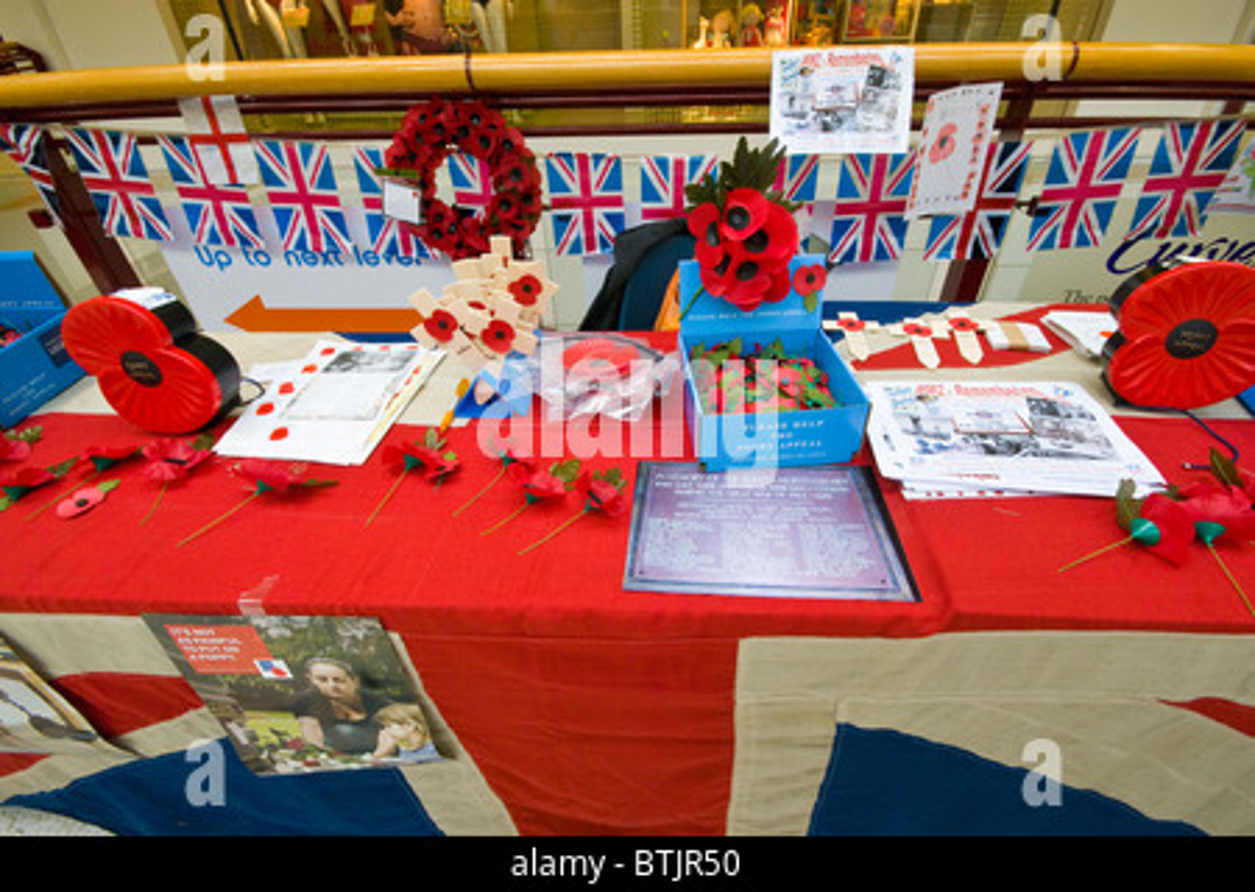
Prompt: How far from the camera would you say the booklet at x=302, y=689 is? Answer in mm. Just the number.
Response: 621

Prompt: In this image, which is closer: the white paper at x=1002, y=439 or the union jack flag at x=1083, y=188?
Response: white paper

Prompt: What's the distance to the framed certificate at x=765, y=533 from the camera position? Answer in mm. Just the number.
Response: 604

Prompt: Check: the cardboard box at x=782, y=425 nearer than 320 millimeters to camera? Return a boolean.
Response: False

